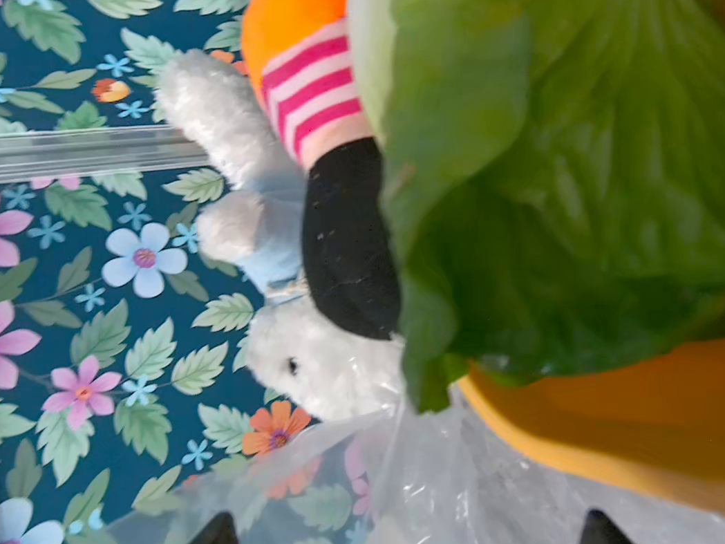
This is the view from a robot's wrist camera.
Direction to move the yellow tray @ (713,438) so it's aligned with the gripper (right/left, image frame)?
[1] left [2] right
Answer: 1
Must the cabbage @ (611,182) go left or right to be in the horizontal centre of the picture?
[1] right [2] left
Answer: 2
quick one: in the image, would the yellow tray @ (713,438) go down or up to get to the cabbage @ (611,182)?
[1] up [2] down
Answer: 1
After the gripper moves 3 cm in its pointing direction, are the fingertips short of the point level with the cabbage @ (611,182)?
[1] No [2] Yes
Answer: 1
